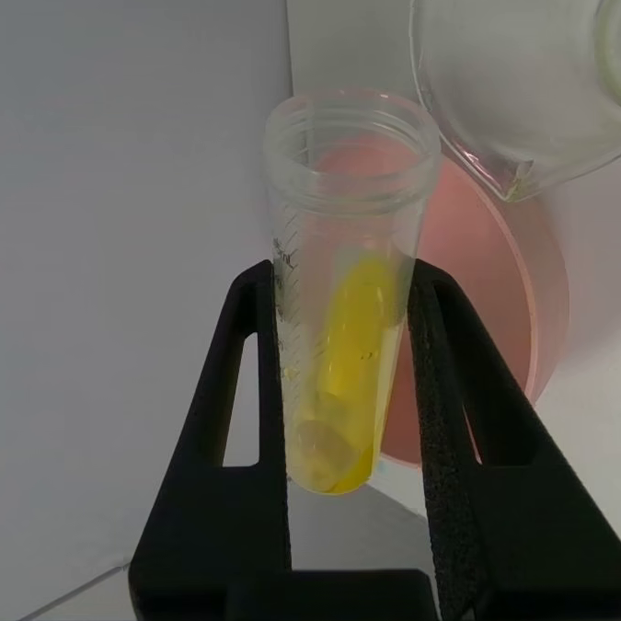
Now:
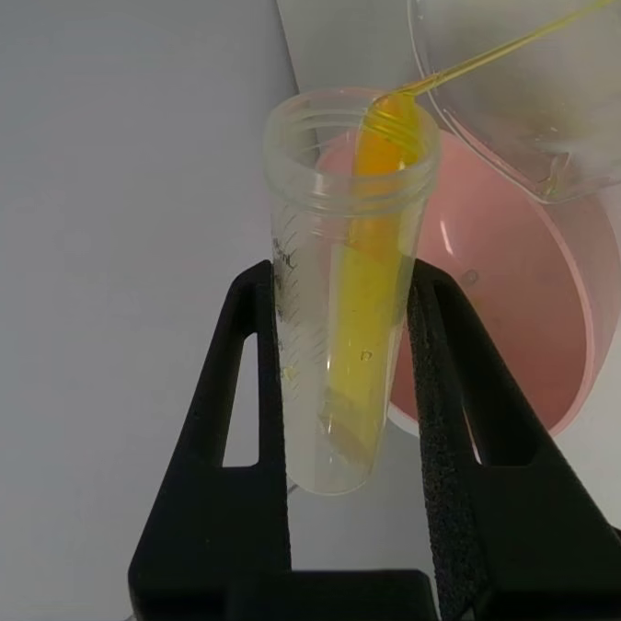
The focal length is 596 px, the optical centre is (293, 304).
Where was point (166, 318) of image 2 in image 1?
[132, 307]
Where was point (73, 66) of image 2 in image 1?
[90, 47]
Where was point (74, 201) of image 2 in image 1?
[65, 172]
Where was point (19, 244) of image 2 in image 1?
[3, 200]
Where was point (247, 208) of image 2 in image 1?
[228, 218]
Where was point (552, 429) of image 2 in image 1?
hidden
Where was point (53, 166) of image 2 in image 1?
[52, 135]
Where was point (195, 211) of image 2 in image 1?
[179, 209]
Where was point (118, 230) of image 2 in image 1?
[101, 210]
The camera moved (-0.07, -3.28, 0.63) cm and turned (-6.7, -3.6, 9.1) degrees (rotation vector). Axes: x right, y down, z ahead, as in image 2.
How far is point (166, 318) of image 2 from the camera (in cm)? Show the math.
Match in image 1: (132, 307)
Lens distortion: small
With the camera's turn undone = (132, 307) rotated by (6.7, 3.6, -9.1) degrees = (168, 260)
Parallax in y = 260 - 318 = -58 px
Pixels from centre = 260 - 304 = -44 px
Depth = (focal length * move down - pixels from centre * move ahead) / parallax = (596 * (-3.28) - (-44) * 0.63) / (-58) = (-1954.88 - (-27.72)) / (-58) = -1927.16 / (-58) = 33.2 cm
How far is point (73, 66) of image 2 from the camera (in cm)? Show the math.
Match in image 1: (90, 47)
Lens distortion: small
With the camera's turn undone = (90, 47) rotated by (6.7, 3.6, -9.1) degrees = (76, 1)
Parallax in y = 1 - 66 = -65 px
Pixels from centre = 1 - 304 = -303 px
Depth = (focal length * move down - pixels from centre * move ahead) / parallax = (596 * (-3.28) - (-303) * 0.63) / (-65) = (-1954.88 - (-190.89)) / (-65) = -1763.99 / (-65) = 27.1 cm
